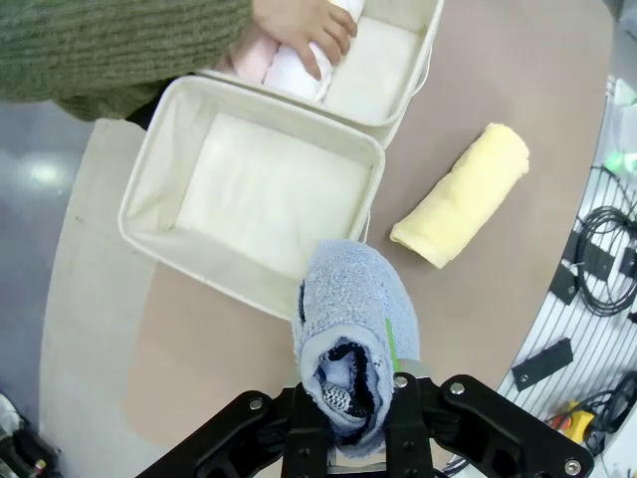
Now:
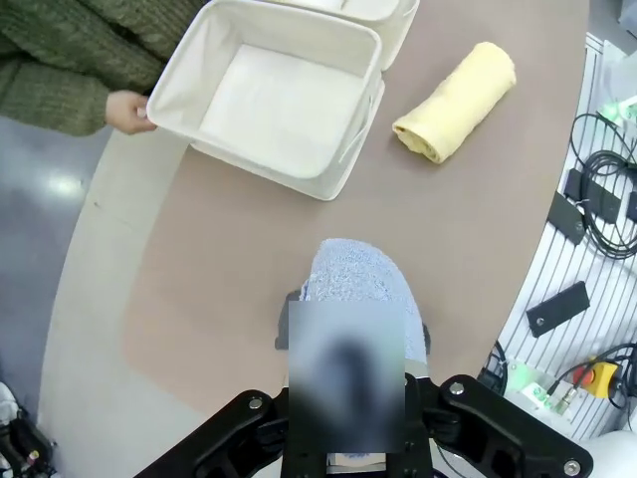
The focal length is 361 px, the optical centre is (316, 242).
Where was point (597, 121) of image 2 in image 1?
[601, 174]
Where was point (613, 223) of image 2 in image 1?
[605, 280]
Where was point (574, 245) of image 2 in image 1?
[564, 305]
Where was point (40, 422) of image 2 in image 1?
[42, 431]
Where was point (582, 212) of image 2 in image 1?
[575, 274]
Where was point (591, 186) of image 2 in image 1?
[588, 247]
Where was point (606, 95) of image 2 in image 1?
[613, 144]
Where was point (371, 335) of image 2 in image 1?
moved
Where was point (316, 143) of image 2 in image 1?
[306, 238]
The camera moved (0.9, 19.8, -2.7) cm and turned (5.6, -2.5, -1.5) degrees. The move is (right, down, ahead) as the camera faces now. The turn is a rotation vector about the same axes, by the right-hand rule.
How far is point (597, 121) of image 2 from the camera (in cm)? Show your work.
In image 1: (601, 174)
Lens distortion: too large to triangulate
Depth ~ 60.8 cm
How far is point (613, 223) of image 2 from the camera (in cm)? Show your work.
In image 1: (605, 280)
Lens distortion: too large to triangulate
Depth ~ 58.6 cm
